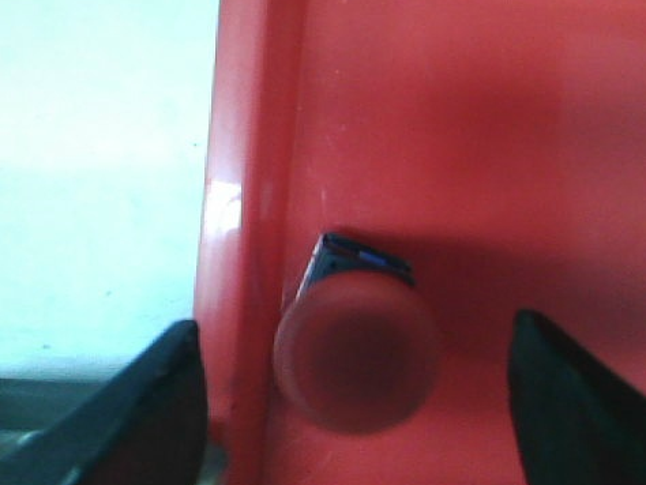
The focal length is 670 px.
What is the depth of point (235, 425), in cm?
19.3
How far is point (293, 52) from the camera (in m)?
0.20
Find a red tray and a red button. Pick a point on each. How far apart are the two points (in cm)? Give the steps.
Red tray: pixel (578, 119), depth: about 22.3 cm
Red button: pixel (357, 361), depth: about 14.4 cm
Offset across the image: about 9.5 cm
Depth offset = 22.3 - 14.4 = 7.9 cm
Distance = sqrt(offset across the image^2 + depth offset^2) = sqrt(9.5^2 + 7.9^2) = 12.4 cm
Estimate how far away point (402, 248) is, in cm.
22.1
